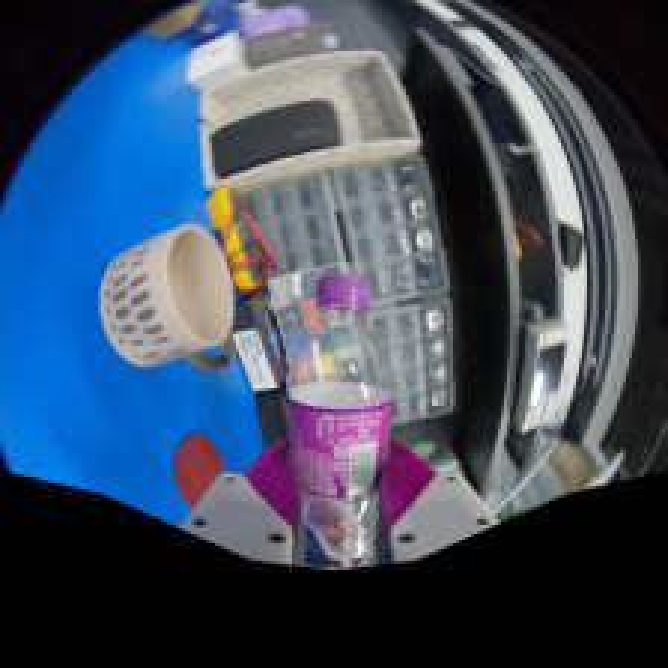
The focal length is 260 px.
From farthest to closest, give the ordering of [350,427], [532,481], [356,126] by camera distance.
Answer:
1. [532,481]
2. [356,126]
3. [350,427]

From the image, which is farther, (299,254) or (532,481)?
(532,481)

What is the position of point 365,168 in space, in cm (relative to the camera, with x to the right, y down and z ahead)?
(5.5, -29.6, 40.1)

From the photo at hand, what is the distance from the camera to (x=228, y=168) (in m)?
0.331

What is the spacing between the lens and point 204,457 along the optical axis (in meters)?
0.232

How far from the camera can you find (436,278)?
46.2 cm

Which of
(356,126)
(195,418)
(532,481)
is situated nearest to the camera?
(195,418)

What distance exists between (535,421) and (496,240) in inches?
13.72

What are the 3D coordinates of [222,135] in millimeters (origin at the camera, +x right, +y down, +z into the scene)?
(-188, -330, 307)

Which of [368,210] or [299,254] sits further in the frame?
[299,254]

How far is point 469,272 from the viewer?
1.597 ft

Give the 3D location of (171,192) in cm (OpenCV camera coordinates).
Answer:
(-20.2, -17.4, 23.9)

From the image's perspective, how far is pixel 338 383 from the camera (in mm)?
108

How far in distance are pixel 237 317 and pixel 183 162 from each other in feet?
0.824

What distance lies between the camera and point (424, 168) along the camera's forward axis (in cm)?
39.4

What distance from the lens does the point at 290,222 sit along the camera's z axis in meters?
0.441

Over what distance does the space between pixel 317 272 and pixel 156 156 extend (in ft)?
1.024

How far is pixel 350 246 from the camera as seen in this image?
0.453 meters

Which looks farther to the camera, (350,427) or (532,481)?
(532,481)

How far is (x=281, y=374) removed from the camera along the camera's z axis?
42.0 centimetres

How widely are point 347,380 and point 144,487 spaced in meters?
0.194

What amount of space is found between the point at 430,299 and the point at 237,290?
1.144ft

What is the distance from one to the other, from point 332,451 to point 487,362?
476mm
